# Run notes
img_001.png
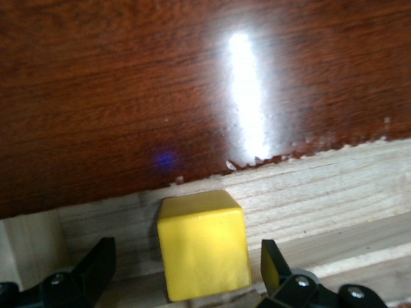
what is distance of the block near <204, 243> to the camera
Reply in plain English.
About 0.139 m.

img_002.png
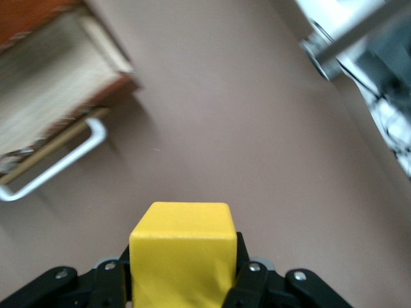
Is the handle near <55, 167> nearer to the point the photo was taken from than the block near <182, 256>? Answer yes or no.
No

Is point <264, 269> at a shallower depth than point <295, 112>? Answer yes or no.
Yes

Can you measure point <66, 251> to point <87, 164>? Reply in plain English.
My estimate is 0.179 m.

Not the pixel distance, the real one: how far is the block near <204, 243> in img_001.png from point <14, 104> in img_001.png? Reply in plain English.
That's roughly 0.109 m.

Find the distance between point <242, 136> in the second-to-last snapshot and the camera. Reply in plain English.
Close to 0.101 m.

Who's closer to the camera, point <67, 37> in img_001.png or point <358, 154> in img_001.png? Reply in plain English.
point <67, 37> in img_001.png

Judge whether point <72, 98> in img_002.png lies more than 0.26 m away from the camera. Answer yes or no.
Yes

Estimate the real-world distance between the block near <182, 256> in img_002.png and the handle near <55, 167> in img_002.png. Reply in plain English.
Best guess: 0.311 m.

